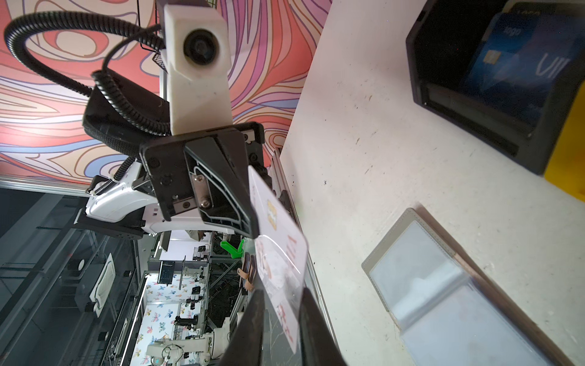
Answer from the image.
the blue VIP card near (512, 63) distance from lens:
0.16 meters.
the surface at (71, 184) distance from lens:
0.71 meters.
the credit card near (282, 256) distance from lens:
0.09 meters.
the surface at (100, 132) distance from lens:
0.18 meters.
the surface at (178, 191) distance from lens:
0.17 meters.
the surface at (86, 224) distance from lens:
0.37 meters.
